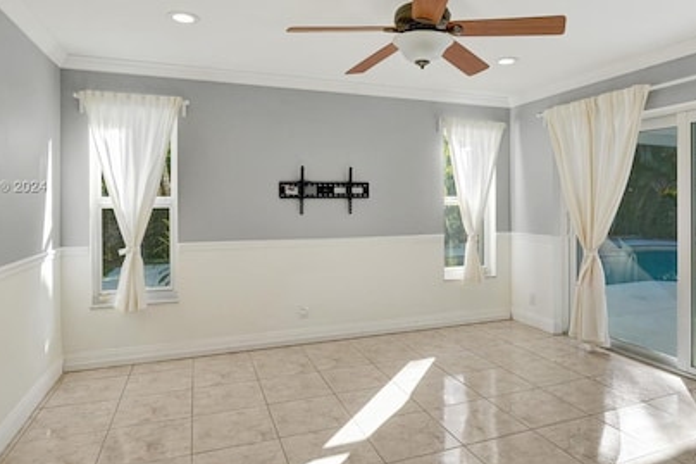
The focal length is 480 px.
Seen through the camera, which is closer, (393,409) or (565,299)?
(393,409)

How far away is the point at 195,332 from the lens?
4.31 meters

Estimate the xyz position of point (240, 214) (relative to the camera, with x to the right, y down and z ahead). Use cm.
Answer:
(-94, -17, 436)

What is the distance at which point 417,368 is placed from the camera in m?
3.89

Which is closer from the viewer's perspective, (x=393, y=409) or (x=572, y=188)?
(x=393, y=409)

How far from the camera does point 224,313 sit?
14.4 feet

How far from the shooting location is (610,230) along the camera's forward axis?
4116 mm

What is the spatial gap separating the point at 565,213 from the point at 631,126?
115 centimetres

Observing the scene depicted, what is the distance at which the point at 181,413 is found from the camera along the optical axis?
3248mm

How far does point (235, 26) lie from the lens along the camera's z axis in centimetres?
310

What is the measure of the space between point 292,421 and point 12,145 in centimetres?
230

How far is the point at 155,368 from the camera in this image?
408 centimetres

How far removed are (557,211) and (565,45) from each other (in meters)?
1.76

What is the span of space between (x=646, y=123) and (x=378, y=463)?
326cm

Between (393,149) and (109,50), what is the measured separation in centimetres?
259

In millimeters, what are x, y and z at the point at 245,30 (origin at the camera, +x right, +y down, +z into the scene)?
(-679, -1358, 3160)

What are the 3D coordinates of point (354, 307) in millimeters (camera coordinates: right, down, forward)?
(75, 715, 4766)

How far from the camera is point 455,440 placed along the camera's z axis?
2771mm

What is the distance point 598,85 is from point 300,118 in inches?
106

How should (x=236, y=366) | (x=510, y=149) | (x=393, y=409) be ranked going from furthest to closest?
(x=510, y=149) > (x=236, y=366) > (x=393, y=409)

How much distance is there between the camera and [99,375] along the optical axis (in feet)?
13.0

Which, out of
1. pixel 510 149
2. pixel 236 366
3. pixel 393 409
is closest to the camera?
pixel 393 409

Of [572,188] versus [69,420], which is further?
[572,188]
